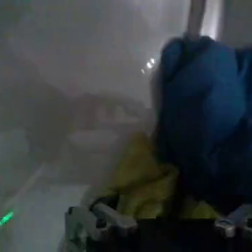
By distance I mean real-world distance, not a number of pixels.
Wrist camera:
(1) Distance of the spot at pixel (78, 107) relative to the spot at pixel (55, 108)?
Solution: about 0.016 metres
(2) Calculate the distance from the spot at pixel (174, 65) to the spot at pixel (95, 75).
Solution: about 0.076 metres
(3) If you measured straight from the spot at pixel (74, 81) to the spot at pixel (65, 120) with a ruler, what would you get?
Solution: about 0.029 metres
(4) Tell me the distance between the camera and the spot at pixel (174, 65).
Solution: about 0.203 metres
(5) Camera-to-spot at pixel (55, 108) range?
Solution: about 0.165 metres
